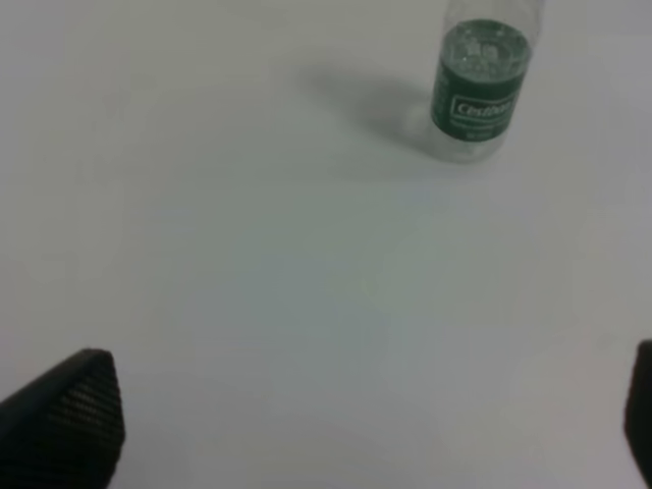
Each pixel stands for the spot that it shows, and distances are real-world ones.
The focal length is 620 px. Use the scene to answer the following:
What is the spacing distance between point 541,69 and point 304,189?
0.23 m

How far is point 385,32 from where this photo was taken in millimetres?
529

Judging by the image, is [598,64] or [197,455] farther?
[598,64]

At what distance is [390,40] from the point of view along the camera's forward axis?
0.52 m

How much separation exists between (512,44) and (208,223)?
221 millimetres

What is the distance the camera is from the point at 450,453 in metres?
0.33

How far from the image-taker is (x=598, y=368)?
0.35 meters

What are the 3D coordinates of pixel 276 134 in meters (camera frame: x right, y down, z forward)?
(-0.042, -0.084, 0.460)

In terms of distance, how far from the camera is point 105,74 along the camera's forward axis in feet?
1.64

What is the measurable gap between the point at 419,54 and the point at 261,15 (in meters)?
0.14

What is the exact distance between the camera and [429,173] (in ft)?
1.44

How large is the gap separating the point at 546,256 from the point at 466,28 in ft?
0.49

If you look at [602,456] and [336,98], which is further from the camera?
[336,98]

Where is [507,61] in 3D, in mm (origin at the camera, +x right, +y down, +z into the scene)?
(104, -110, 369)

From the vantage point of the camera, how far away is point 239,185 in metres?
0.43

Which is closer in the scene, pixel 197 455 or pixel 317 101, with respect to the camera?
pixel 197 455

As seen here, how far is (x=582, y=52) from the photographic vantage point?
20.34 inches

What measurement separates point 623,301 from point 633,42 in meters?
0.26

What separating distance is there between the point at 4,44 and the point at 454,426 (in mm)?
473

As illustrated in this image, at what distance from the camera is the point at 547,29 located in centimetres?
53.5

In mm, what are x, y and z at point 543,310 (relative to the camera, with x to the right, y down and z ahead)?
(128, 38, 376)
